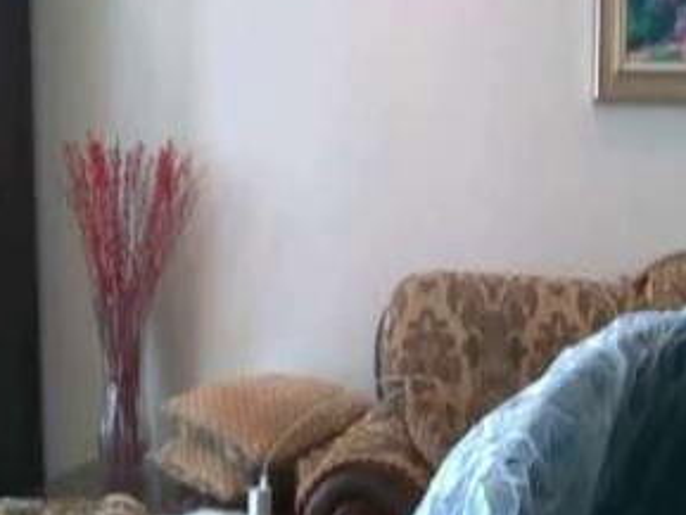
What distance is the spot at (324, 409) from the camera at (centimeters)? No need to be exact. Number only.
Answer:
210
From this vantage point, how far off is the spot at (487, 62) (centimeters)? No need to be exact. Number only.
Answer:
249
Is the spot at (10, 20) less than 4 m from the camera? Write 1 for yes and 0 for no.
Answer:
1
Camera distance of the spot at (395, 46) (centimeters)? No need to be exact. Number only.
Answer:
253
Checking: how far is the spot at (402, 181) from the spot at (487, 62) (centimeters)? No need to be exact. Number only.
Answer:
40
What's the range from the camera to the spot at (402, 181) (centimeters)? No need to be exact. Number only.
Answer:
251
